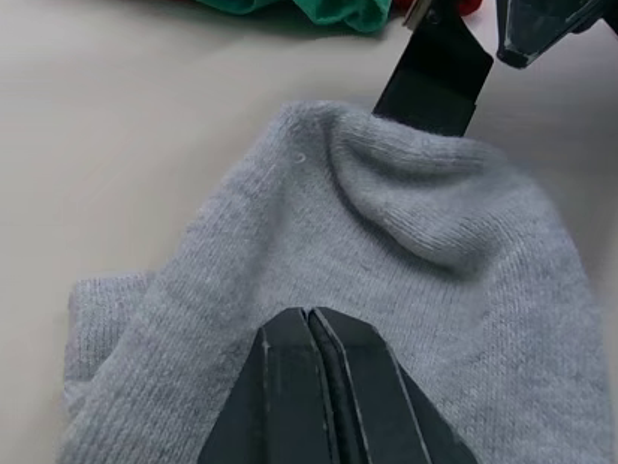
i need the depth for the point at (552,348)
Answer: 104 mm
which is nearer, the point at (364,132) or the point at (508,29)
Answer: the point at (508,29)
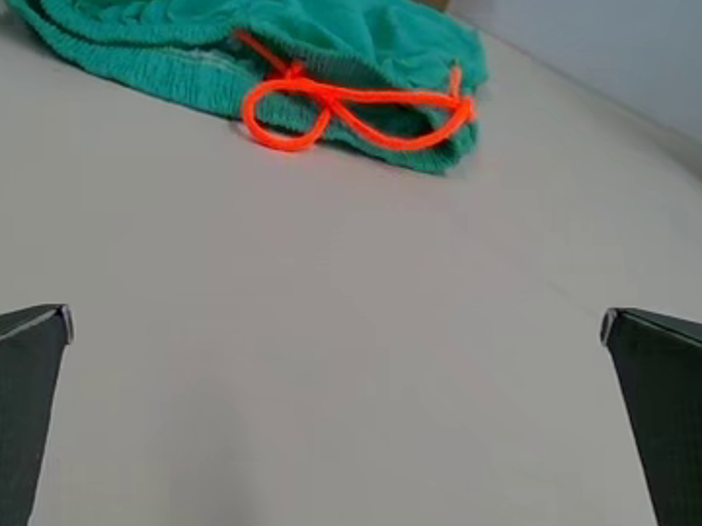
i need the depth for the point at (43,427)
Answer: 89 mm
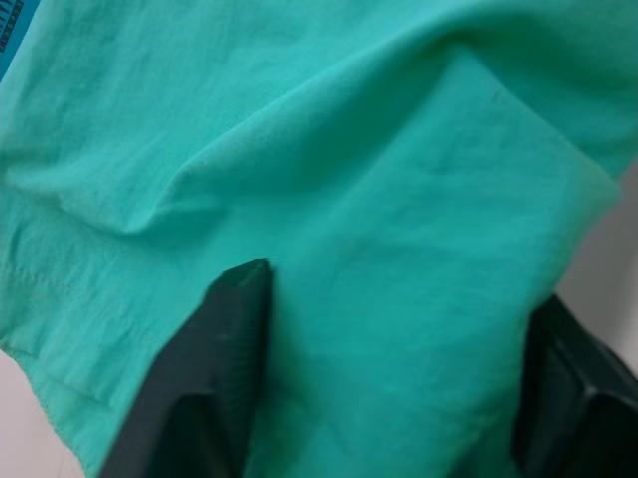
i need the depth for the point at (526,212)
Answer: 62 mm
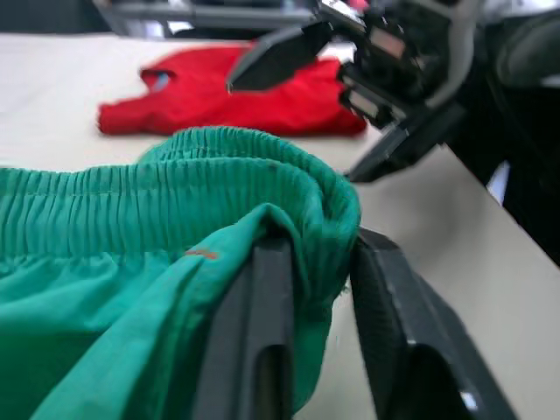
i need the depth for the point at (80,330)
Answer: 89 mm
